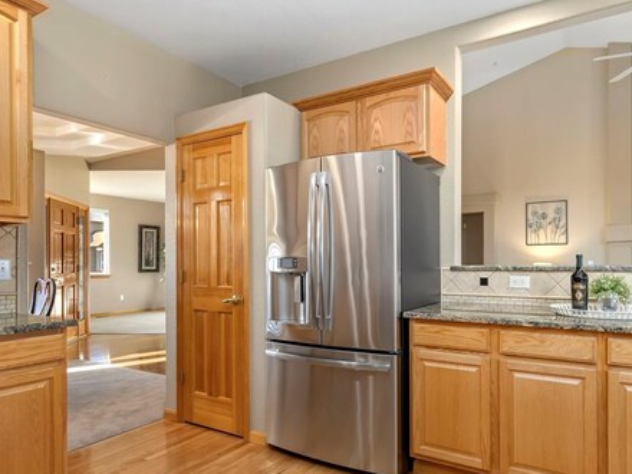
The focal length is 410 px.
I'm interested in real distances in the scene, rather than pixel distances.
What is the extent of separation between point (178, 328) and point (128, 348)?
3.22 meters

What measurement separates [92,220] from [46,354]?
792 centimetres

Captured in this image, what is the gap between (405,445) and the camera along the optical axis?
2.22 metres

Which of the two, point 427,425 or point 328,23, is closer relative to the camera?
point 427,425

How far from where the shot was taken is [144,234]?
10078mm

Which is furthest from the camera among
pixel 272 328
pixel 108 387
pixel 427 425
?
pixel 108 387

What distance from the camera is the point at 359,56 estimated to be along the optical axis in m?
3.38

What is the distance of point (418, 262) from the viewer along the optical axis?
8.04ft

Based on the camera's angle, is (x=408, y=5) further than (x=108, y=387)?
No

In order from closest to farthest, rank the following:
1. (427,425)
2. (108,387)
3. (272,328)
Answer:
(427,425), (272,328), (108,387)

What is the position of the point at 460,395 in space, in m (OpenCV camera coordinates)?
(0.76, 0.84, 2.02)

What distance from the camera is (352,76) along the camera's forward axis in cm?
341

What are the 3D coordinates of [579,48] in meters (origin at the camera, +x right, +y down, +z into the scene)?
(3.72, -2.66, 5.46)

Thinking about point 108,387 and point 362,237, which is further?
point 108,387

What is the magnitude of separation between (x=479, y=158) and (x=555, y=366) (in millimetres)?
4859

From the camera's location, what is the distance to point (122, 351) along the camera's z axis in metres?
5.84

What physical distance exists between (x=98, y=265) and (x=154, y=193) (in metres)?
1.93

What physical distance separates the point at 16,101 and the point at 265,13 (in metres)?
1.55

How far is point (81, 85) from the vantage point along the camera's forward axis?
2.94 meters

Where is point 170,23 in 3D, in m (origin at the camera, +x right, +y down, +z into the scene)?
(-0.98, -1.47, 3.11)

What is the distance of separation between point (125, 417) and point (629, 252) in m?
5.80

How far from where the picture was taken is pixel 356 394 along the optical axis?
2284 mm

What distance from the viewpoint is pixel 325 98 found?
303 cm
